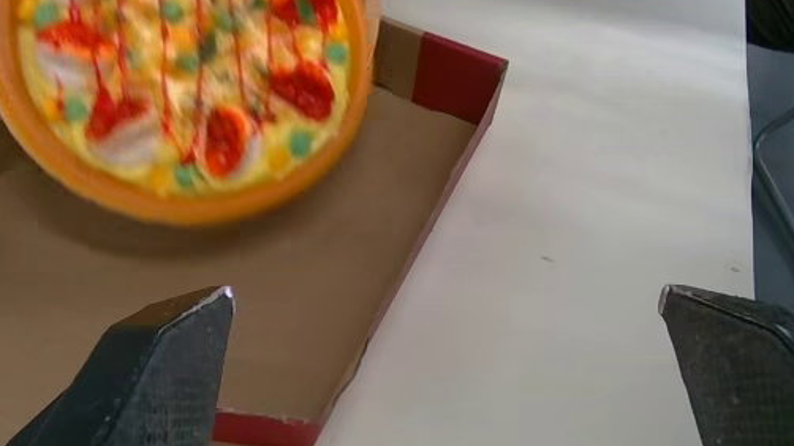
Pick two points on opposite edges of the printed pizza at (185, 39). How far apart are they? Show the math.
Actual size ≈ 13.2 cm
Endpoints: (19, 39), (345, 39)
Size in the image = 345 − 19 = 326 px
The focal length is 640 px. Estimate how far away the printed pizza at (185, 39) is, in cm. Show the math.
Distance from the camera = focal length × actual size / size in the image = 640 × 13.2 / 326 = 25.9 cm
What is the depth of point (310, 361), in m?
0.255
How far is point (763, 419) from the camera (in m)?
0.075
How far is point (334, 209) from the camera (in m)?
0.304
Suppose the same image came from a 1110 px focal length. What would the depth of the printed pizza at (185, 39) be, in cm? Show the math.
Distance from the camera = focal length × actual size / size in the image = 1110 × 13.2 / 326 = 44.9 cm
